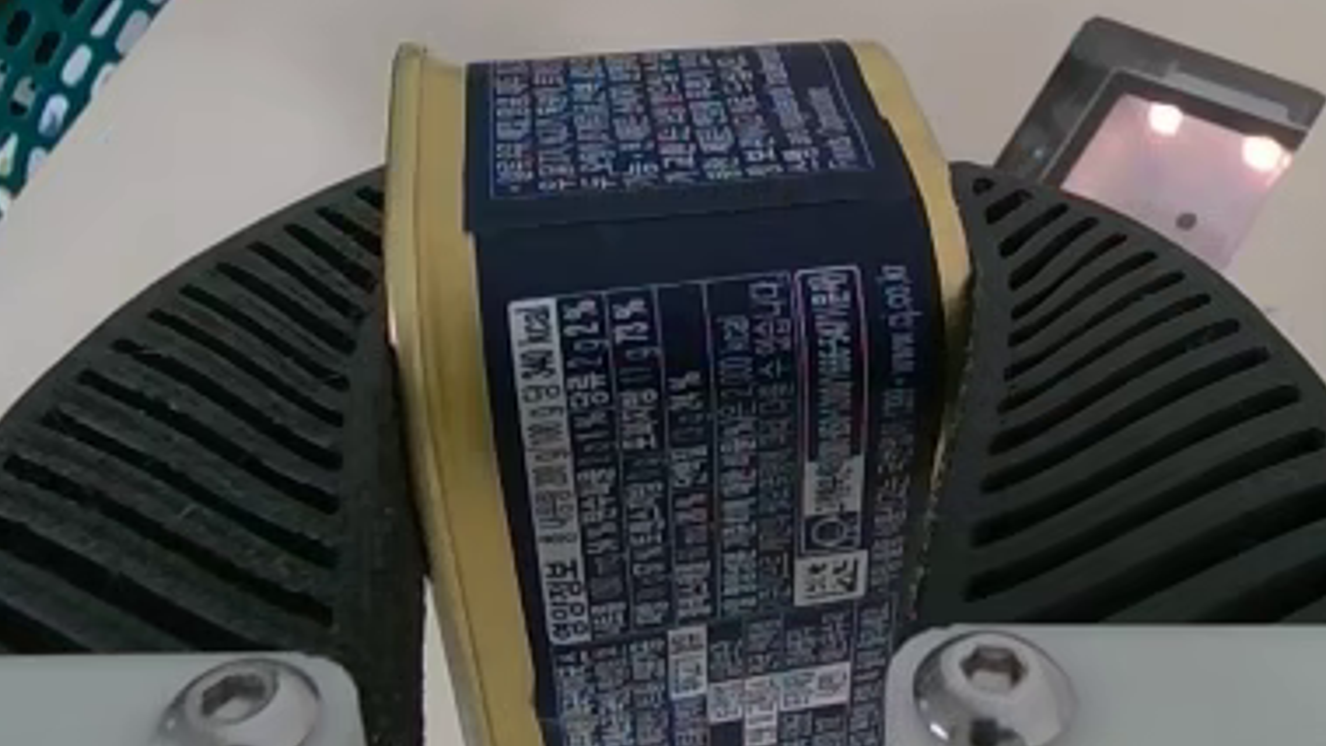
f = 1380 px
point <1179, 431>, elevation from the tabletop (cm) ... 18.5
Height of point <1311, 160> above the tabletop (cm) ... 0.0
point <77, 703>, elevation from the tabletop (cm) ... 23.0
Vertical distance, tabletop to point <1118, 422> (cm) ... 18.5
